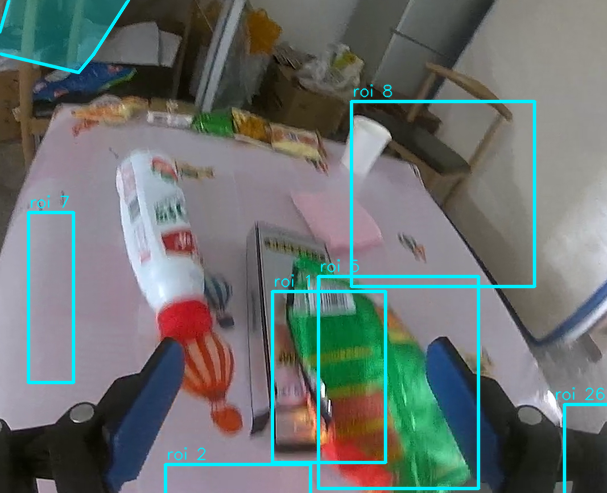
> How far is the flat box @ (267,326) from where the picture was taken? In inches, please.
10.3
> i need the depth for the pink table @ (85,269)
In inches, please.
10.4
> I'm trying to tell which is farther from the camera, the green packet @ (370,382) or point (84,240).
point (84,240)
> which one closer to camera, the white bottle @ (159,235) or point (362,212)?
white bottle @ (159,235)
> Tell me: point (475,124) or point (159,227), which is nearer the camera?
point (159,227)
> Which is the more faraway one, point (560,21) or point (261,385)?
point (560,21)
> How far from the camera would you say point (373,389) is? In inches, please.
9.0
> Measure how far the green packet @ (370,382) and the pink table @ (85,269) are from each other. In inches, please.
9.9
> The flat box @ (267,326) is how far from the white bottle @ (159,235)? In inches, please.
4.3
